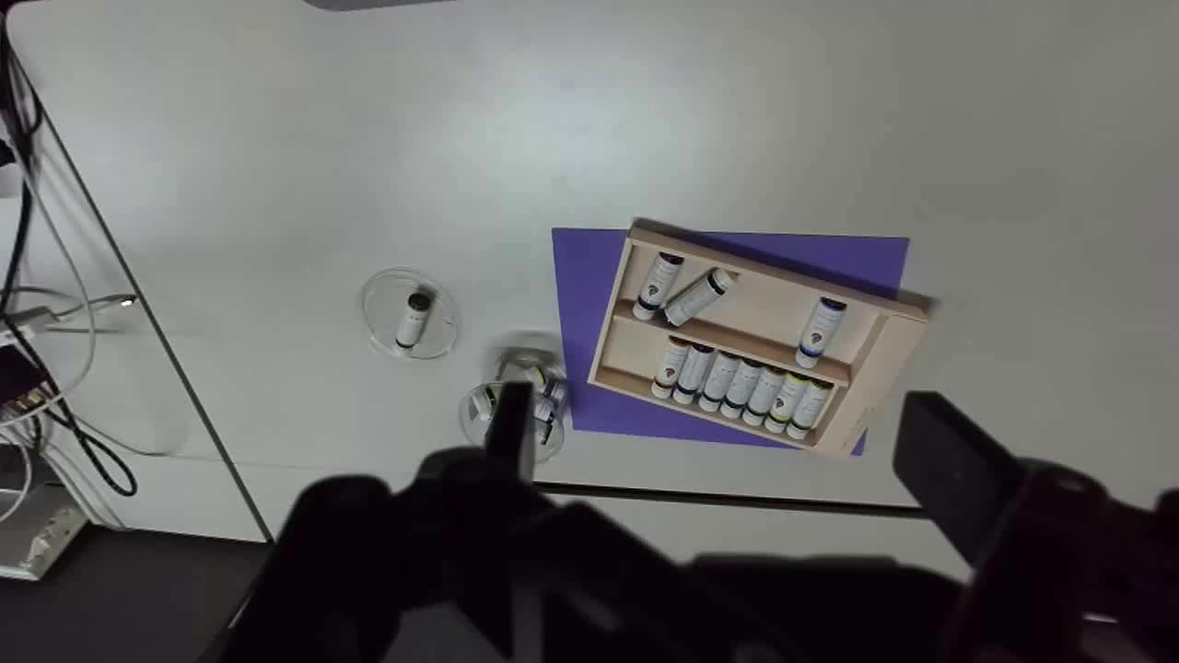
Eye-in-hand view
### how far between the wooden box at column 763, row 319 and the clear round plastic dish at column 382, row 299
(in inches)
16.2 inches

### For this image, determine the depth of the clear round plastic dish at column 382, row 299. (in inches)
I'd estimate 29.6 inches.

